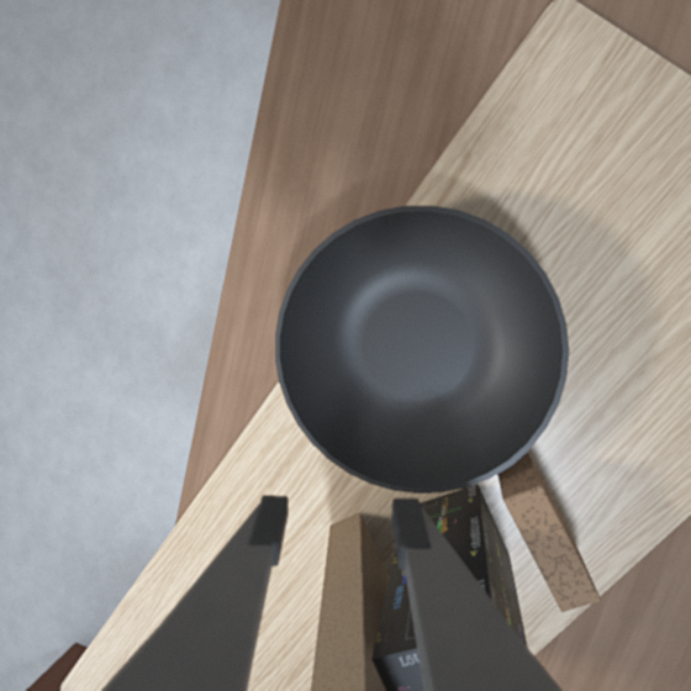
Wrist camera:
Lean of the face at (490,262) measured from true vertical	43 degrees
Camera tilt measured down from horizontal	75 degrees
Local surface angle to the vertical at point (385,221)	31 degrees
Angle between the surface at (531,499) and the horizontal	1 degree
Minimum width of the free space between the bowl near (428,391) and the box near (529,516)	0.9 cm
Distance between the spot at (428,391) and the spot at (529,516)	8.8 cm
